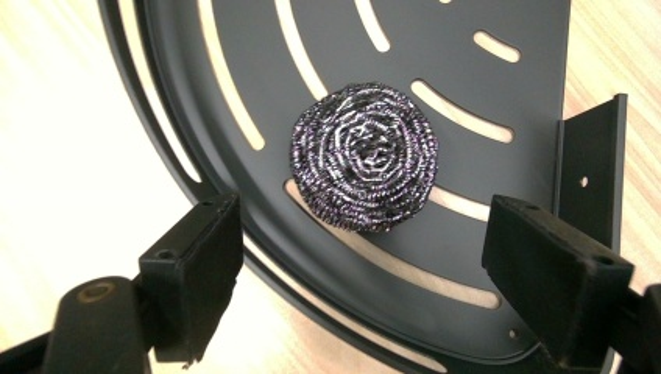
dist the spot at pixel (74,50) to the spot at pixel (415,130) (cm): 18.3
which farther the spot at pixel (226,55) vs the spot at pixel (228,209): spot at pixel (226,55)
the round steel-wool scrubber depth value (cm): 13.1
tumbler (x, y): tumbler not visible
